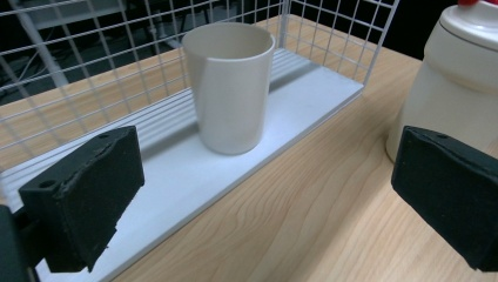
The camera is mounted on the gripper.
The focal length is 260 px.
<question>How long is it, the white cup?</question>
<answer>118 mm.</answer>
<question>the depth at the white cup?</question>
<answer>237 mm.</answer>
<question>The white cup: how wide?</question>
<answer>62 mm.</answer>
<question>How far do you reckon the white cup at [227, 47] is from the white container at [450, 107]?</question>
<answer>194 mm.</answer>
